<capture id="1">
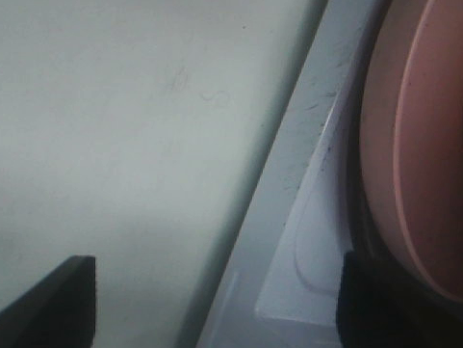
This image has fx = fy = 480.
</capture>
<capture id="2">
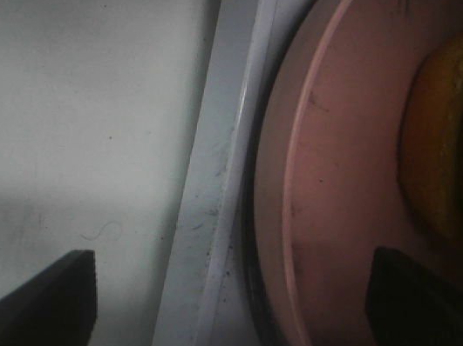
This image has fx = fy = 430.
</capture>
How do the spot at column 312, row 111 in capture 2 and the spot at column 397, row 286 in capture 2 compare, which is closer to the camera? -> the spot at column 397, row 286 in capture 2
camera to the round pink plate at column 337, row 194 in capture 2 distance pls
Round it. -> 19 centimetres
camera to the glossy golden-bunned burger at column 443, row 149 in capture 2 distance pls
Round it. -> 20 centimetres
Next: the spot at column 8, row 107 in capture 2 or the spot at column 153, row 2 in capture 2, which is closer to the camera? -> the spot at column 8, row 107 in capture 2
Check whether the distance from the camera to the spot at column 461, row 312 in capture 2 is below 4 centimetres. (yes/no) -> no
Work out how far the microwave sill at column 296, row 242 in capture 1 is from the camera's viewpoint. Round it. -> 23 centimetres
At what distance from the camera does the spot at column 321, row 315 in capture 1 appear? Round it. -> 25 centimetres
